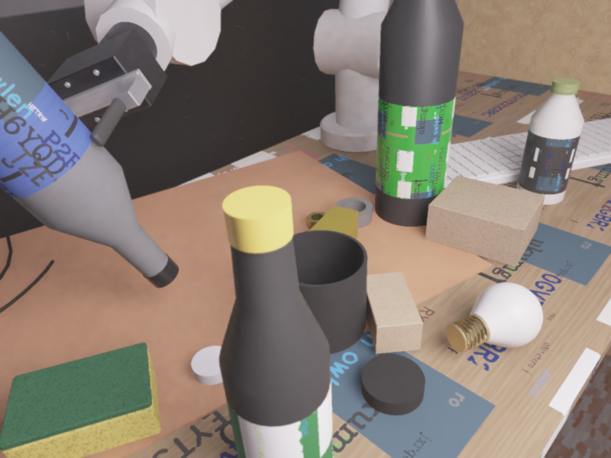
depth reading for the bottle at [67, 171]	34.9 cm
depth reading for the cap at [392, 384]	39.1 cm
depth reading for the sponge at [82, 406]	35.6 cm
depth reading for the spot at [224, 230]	62.5 cm
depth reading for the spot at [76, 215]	36.6 cm
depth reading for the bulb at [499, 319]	40.7 cm
